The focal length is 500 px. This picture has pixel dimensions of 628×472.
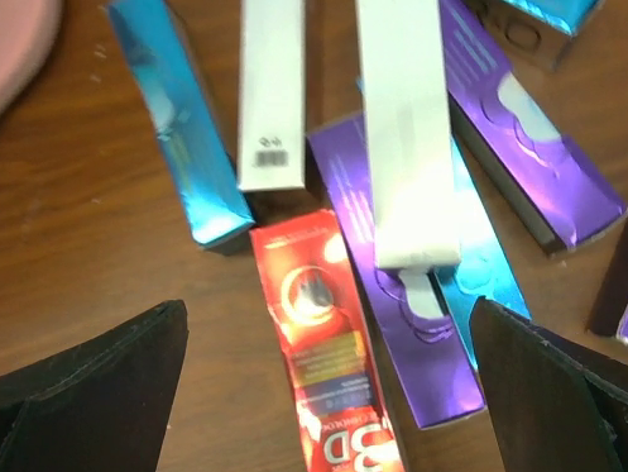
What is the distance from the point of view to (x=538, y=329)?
0.383 ft

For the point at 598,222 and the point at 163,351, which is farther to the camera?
the point at 598,222

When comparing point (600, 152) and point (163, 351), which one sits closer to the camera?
point (163, 351)

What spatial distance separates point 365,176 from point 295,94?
2.59 inches

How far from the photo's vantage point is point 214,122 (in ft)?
1.062

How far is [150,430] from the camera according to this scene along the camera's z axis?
122 mm

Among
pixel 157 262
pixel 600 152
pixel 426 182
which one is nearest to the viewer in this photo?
pixel 426 182

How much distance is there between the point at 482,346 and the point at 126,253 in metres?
0.300

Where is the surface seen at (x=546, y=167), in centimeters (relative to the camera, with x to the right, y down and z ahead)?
(13.2, -3.9, 27.7)

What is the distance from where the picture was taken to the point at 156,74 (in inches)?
13.17

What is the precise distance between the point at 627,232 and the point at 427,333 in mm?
146

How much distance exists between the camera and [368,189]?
0.295 meters

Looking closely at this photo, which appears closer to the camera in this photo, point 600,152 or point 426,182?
point 426,182

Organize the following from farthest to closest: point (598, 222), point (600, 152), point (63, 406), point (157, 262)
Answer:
1. point (157, 262)
2. point (600, 152)
3. point (598, 222)
4. point (63, 406)

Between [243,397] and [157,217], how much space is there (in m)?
0.146

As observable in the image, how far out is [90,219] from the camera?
0.384m

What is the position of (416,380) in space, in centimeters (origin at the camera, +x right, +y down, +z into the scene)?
(5.8, 8.1, 27.5)

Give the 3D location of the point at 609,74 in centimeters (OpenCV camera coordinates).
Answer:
(19.6, -10.7, 32.3)

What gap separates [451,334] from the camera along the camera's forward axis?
0.274 metres

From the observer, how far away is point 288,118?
301 millimetres

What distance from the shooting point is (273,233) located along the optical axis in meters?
0.310

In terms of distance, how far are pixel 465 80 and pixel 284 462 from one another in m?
0.271

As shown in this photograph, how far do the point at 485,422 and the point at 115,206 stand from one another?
0.304 metres
